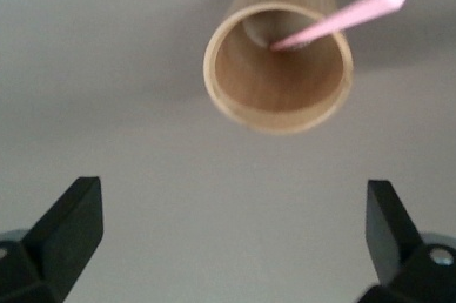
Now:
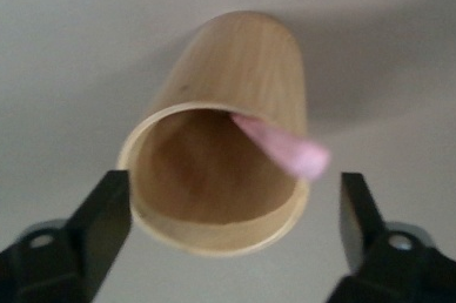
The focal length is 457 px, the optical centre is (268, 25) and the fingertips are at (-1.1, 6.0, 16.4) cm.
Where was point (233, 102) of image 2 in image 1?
[304, 6]
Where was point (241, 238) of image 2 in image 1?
[291, 122]
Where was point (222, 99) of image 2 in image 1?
[296, 2]
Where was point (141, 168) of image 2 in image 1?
[219, 60]
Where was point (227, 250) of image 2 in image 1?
[280, 129]
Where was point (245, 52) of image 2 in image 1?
out of view
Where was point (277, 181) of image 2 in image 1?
[325, 76]
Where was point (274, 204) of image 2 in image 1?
[320, 97]
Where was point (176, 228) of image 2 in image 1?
[241, 110]
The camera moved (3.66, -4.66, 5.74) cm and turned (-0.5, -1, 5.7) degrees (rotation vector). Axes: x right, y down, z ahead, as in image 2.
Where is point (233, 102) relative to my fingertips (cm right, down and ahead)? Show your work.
Same point in image 1: (304, 6)
Lens distortion: small
With the camera's turn undone = (304, 6) rotated by (0.5, 1, -5.7) degrees = (310, -2)
Parallax in y = -2 − 102 = -104 px
Pixels from centre = -2 − 25 = -27 px
Depth = (focal length × move down − pixels from centre × move ahead) ÷ parallax = (457 × (-4.66) − (-27) × 5.74) ÷ (-104) = (-2129.62 − (-154.98)) ÷ (-104) = -1974.64 ÷ (-104) = 19.0 cm
Right of the camera = (x − centre x) × depth ÷ focal length = (233 − 268) × 19.0 ÷ 457 = -1.5 cm
Down from the camera = (y − centre y) × depth ÷ focal length = (102 − 25) × 19.0 ÷ 457 = 3.2 cm
Offset = (right, down, depth) − fingertips = (-1.5, 3.2, 19.0) − (-1.1, 6.0, 16.4) = (-0.4, -2.8, 2.6) cm
Is that point where the fingertips would close? no
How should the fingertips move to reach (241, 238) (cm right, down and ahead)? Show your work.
Same point in image 1: (291, 122)
Lens distortion: small
With the camera's turn undone = (291, 122) rotated by (0.5, 1, -5.7) degrees = (308, 115)
Parallax in y = 115 − 238 = -123 px
Pixels from centre = 115 − 25 = 90 px
Depth = (focal length × move down − pixels from centre × move ahead) ÷ parallax = (457 × (-4.66) − 90 × 5.74) ÷ (-123) = (-2129.62 − 516.6) ÷ (-123) = -2646.22 ÷ (-123) = 21.5 cm
Right of the camera ≈ -1.3 cm
Down from the camera ≈ 10.2 cm
Offset = (right, down, depth) − fingertips = (-1.3, 10.2, 21.5) − (-1.1, 6.0, 16.4) = (-0.2, 4.2, 5.1) cm
Is that point where the fingertips would close? no
